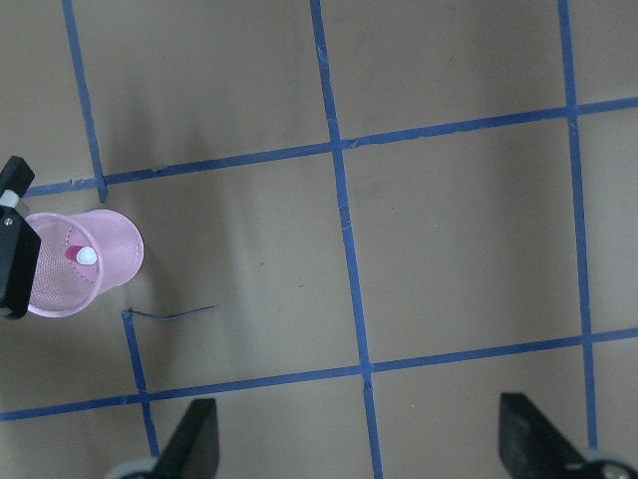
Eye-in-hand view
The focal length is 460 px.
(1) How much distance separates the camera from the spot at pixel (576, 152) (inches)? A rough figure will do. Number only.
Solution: 18
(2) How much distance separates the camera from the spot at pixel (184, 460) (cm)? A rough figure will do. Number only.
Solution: 11
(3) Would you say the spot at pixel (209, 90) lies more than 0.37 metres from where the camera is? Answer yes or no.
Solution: Yes
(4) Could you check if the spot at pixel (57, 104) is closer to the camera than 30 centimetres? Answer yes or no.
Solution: No
